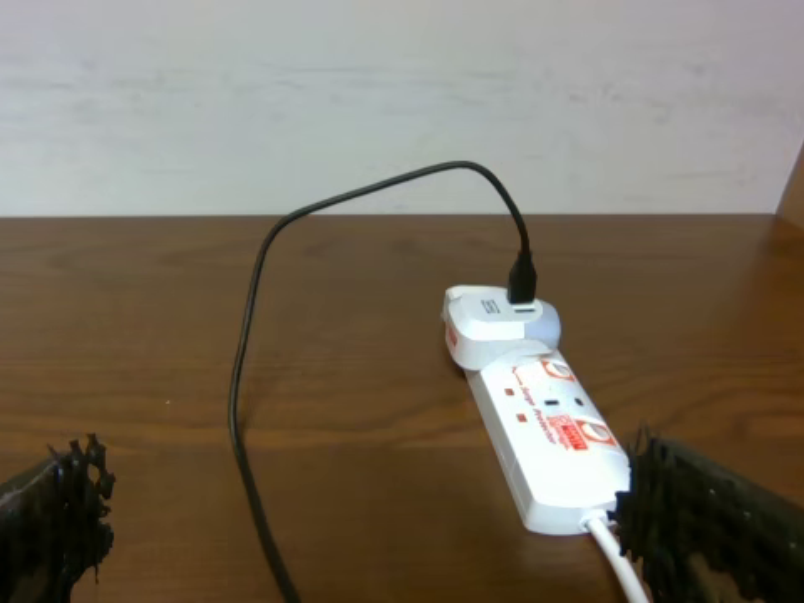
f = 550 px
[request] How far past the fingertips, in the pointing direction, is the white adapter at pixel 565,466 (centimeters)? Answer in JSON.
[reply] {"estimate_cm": 14.7}
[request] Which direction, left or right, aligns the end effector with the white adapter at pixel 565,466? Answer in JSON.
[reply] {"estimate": "right"}
